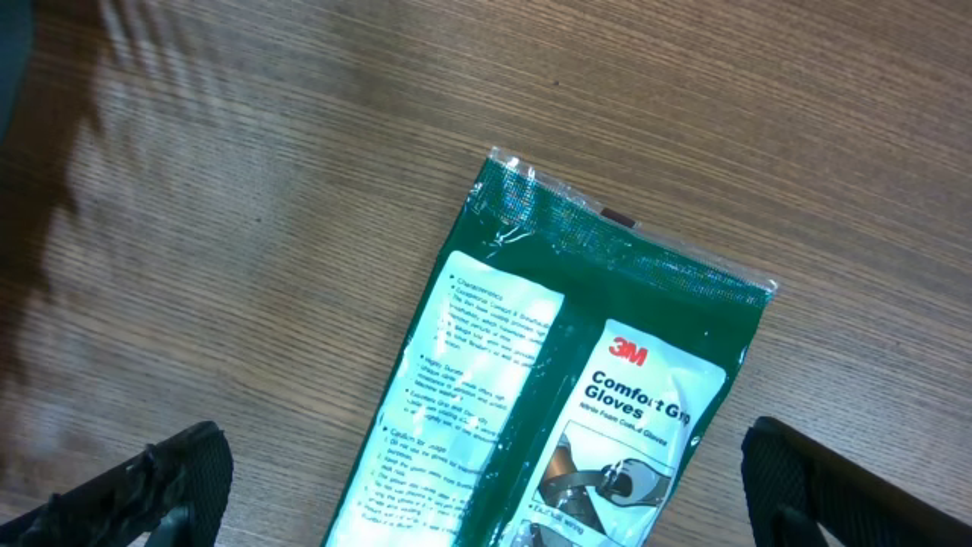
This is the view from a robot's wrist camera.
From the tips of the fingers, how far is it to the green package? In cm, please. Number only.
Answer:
12.1
